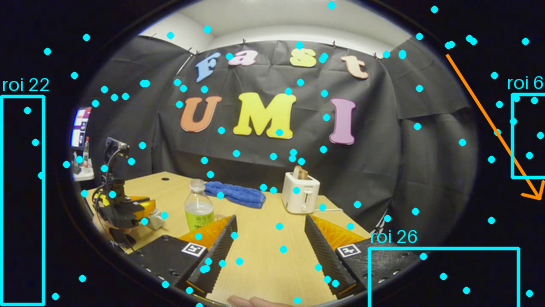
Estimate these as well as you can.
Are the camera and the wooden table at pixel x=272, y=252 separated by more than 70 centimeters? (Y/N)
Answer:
N
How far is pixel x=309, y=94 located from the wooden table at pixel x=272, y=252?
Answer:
88.9 centimeters
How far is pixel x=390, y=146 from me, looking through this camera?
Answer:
60.9 centimeters
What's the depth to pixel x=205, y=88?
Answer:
86.9 centimeters
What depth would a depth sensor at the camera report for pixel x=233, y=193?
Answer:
60.2 centimeters
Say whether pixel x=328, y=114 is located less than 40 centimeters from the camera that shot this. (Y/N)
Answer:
N
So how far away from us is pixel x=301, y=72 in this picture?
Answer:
76.2 centimeters
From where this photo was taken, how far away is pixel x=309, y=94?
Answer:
74.3 centimeters
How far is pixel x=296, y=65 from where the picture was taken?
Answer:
77.2 centimeters
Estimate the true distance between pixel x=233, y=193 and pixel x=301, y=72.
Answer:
95.4 centimeters
